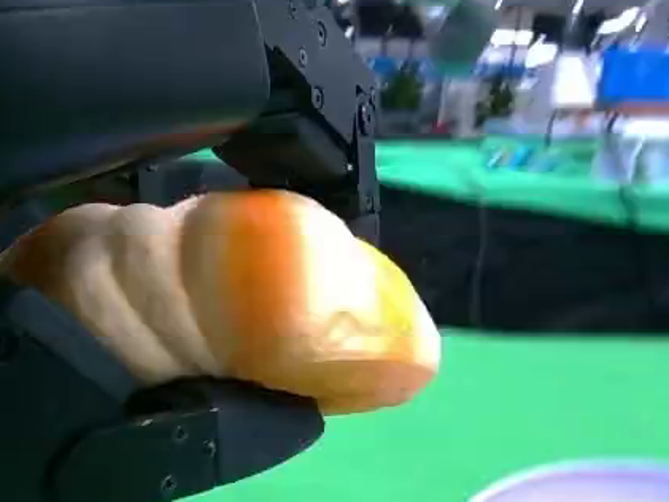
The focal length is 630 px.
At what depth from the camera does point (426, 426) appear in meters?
0.335

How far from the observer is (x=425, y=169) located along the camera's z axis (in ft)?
2.621

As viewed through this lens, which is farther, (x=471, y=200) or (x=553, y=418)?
(x=471, y=200)

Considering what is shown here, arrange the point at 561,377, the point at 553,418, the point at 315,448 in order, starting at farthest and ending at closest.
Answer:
the point at 561,377 → the point at 553,418 → the point at 315,448

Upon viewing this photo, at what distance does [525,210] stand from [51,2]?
0.748 metres

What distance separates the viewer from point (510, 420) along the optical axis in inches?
13.70

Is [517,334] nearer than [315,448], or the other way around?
[315,448]

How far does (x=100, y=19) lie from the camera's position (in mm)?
68

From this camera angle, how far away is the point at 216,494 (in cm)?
26.2

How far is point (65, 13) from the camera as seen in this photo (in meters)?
0.064

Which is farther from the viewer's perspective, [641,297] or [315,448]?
[641,297]

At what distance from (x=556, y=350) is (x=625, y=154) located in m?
0.440

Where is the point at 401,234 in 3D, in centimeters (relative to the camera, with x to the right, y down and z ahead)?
(7.9, -1.9, 76.7)

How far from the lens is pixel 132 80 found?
71 mm

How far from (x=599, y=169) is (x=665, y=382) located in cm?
44.9

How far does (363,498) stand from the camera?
0.268 metres

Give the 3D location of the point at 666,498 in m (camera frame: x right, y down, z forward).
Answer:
(0.131, 0.099, 0.252)

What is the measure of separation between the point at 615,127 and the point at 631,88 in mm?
68

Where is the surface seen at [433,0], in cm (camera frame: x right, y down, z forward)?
(20.1, -52.0, 134.7)

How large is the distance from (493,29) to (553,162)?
0.544 metres

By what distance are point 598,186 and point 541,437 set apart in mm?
516

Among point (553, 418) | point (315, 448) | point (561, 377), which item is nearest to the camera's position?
point (315, 448)

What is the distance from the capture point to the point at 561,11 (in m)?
5.062
